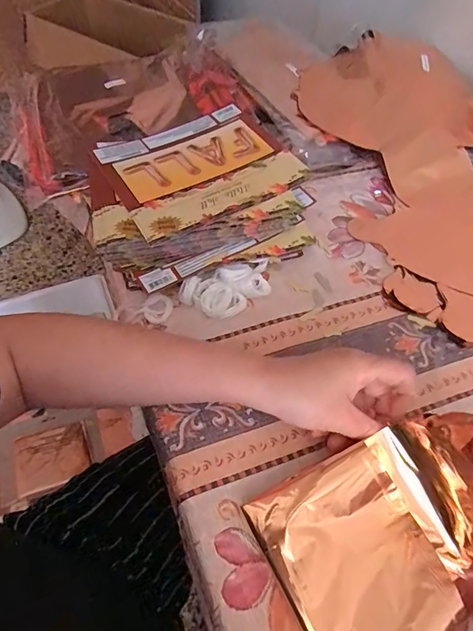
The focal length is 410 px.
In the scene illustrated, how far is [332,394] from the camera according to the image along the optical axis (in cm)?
31.6

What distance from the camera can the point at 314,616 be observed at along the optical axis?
0.28 m

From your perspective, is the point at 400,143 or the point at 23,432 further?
the point at 23,432

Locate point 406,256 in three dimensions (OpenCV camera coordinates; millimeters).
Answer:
(189, -66, 466)

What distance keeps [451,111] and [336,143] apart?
0.18 meters

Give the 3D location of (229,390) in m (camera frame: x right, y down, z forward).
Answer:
(-0.006, 0.058, 0.326)

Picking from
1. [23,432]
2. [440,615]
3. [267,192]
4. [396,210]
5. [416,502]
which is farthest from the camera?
[23,432]

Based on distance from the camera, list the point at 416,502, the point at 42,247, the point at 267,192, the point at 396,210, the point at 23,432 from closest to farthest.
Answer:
the point at 416,502
the point at 267,192
the point at 396,210
the point at 23,432
the point at 42,247

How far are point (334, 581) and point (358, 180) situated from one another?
44.7 cm

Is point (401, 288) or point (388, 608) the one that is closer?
point (388, 608)

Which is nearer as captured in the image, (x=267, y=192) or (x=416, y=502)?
(x=416, y=502)

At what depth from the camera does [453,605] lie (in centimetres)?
28.5

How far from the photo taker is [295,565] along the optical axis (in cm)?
29.6

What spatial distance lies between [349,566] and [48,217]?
1319 millimetres

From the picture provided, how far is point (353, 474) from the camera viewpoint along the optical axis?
31.6cm

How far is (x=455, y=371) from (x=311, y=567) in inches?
8.74

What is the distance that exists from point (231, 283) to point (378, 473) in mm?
212

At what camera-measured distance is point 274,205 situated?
428 mm

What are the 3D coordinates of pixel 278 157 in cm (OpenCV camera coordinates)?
(4.7, -17.8, 46.2)

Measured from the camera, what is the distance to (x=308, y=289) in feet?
1.43

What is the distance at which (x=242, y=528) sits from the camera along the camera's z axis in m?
0.32

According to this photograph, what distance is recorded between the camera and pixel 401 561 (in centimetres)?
29.7

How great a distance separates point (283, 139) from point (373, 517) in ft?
1.41
